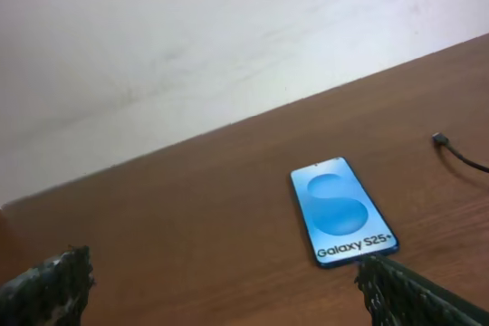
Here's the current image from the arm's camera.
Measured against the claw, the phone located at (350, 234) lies right.
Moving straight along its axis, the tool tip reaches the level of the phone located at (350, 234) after 155 mm.
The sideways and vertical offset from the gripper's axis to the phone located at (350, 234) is 116 mm right and 114 mm down.
